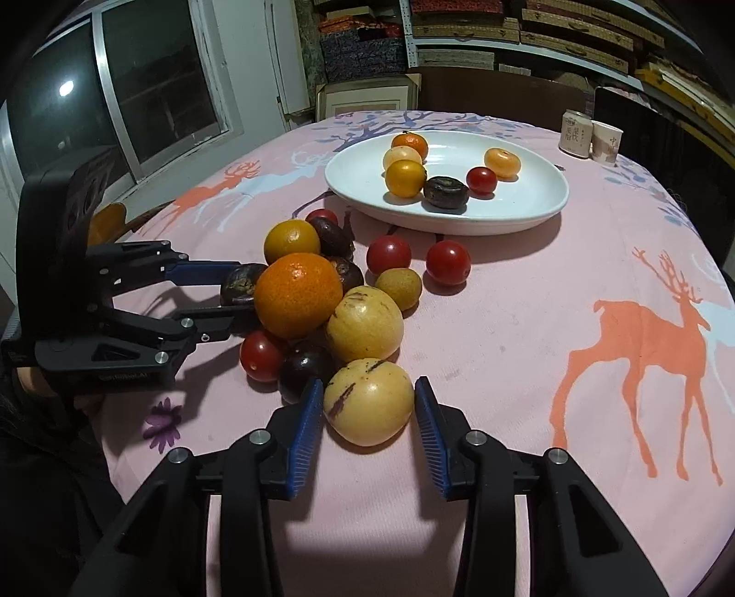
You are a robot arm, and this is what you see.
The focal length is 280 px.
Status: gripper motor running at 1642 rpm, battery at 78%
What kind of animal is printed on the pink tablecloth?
Deer

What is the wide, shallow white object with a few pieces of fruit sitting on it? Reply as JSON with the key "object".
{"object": "plate"}

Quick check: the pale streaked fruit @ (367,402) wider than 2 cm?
yes

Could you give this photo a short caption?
Robot grippers reaching for fruit on a table

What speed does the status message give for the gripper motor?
1642 rpm

